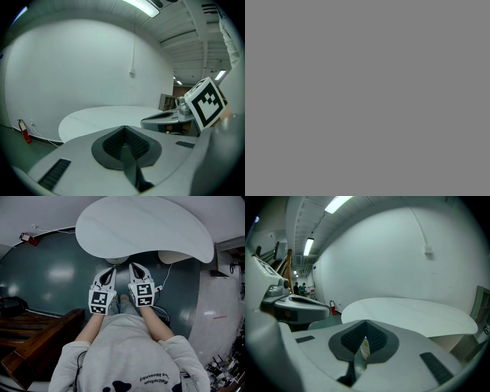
Seen from the camera, which is farther off, the tabletop at [409, 310] or the point at [318, 256]? Use a full sentence.

Depth comparison of the tabletop at [409, 310] and the point at [318, 256]: the farther is the point at [318, 256].

Distance from camera to the point at [338, 253]: does it exceed 20 inches?

Yes.

Identify the one closer to the camera: the point at [346, 290] or the point at [377, 259]. Use a full sentence.

Measured from the camera, the closer of the point at [346, 290] and the point at [377, 259] is the point at [377, 259].

Could you tell me how far apart the tabletop at [409, 310] and the point at [341, 250] really are? Use a full sentence.

The estimated distance from the point at [341, 250] to the tabletop at [409, 310] is 61.4 inches.

What distance is the point at [337, 273] from the camera at? Use a full sentence.

The camera depth at the point at [337, 273] is 50.2 inches.

